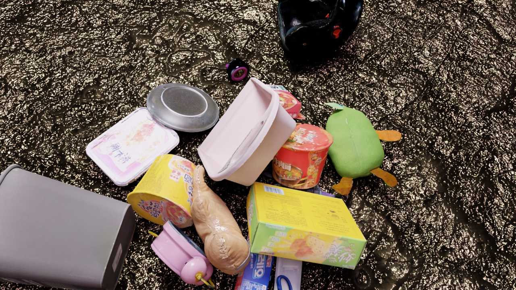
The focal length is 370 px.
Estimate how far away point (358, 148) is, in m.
0.84
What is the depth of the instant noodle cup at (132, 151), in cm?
84.9
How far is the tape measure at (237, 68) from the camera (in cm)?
98.6
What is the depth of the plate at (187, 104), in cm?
90.4
